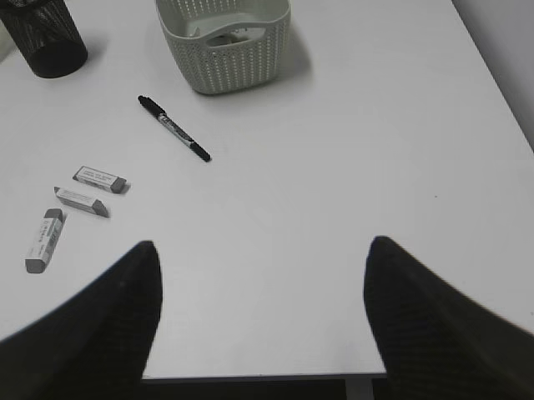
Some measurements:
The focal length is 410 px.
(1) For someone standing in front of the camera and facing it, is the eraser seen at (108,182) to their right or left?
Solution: right
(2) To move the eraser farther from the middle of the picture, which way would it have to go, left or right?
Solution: left
